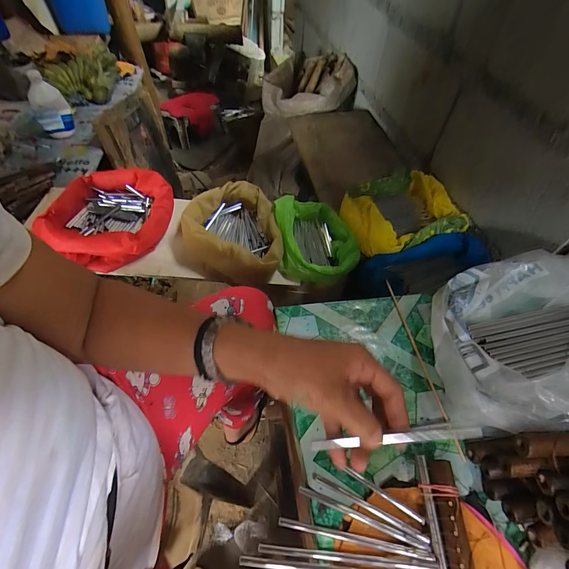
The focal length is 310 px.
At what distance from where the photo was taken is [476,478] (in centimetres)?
32.4

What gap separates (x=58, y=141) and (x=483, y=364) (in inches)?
45.25

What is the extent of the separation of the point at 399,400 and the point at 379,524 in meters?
0.142

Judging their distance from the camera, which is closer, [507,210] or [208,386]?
[208,386]

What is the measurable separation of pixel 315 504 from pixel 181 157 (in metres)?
1.998

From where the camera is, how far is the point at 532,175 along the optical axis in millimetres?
576

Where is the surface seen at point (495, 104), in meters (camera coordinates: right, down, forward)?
(0.426, -0.363, 0.656)

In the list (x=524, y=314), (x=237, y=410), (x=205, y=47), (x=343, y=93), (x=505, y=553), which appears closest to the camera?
(x=505, y=553)

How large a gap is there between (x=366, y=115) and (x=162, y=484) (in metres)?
1.144

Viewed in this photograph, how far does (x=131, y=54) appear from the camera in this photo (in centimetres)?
144.4

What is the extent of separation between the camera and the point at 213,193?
0.702 metres

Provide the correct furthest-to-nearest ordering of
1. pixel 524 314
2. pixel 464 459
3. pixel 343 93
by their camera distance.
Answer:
pixel 343 93 > pixel 524 314 > pixel 464 459

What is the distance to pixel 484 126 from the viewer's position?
711 mm

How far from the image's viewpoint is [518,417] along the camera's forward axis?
0.963ft

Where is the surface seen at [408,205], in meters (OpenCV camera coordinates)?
(0.305, -0.193, 0.781)

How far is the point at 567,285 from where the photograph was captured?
16.76 inches

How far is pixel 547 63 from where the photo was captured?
554 millimetres

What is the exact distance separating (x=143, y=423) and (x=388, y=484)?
297 millimetres

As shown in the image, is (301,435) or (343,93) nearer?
(301,435)

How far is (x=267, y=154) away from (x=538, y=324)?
1118mm

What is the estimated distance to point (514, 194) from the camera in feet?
2.025

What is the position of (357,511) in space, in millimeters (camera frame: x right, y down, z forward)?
(71, 223, 293)

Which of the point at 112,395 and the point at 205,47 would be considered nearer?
the point at 112,395
